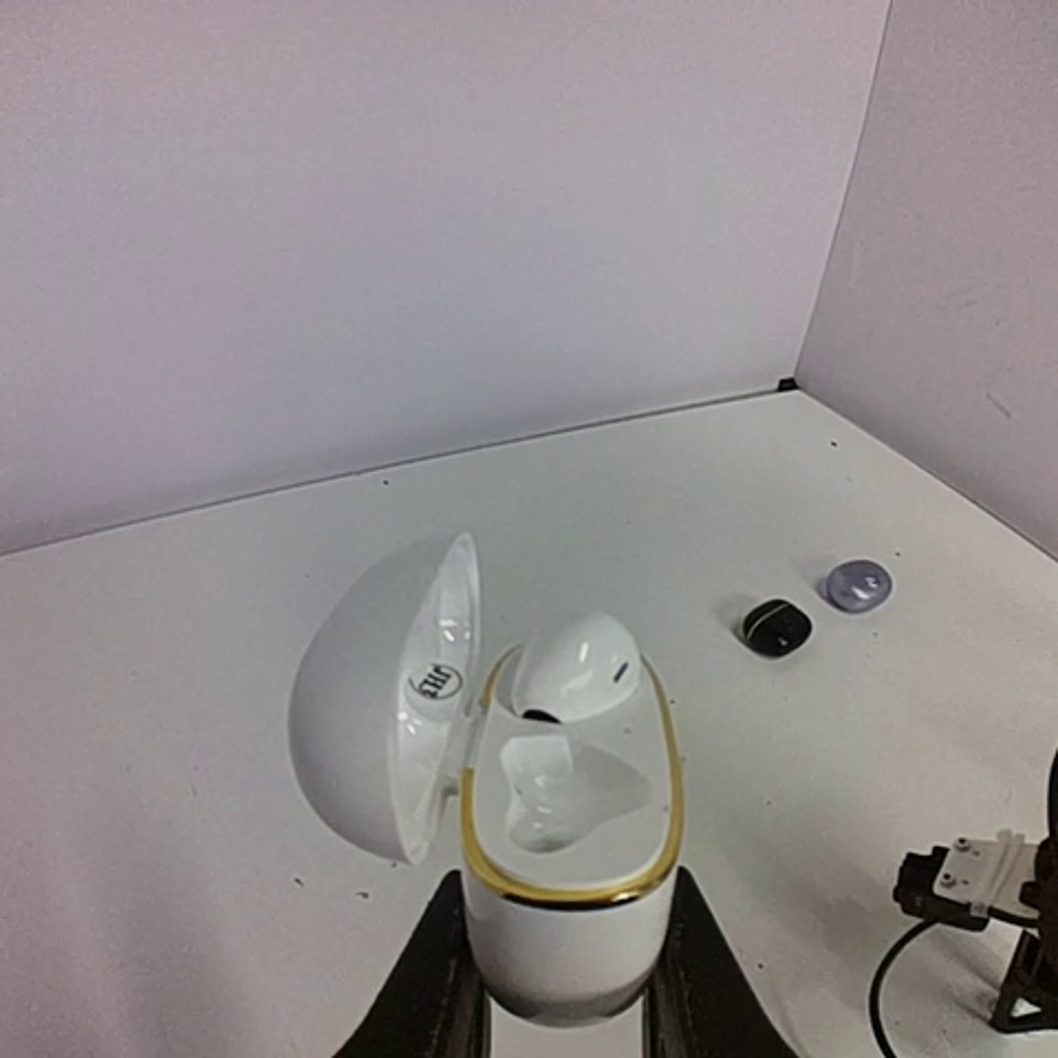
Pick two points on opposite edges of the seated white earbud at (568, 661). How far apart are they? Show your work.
Actual size ≈ 1.1 cm
Endpoints: (556, 629), (590, 716)
Apparent size = √((590 − 556)² + (716 − 629)²) = 93 px
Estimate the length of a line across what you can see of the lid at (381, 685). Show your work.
Actual size ≈ 2.0 cm
Endpoints: (300, 668), (466, 704)
Apparent size = √((466 − 300)² + (704 − 668)²) = 170 px
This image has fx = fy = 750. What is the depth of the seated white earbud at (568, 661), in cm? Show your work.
Distance = focal length × actual size / apparent size = 750 × 1.1 / 93 = 8.9 cm
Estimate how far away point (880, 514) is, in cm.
76.0
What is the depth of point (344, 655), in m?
0.08
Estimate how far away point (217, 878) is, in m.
0.33
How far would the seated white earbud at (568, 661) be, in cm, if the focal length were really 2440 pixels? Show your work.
Distance = focal length × actual size / apparent size = 2440 × 1.1 / 93 = 28.9 cm
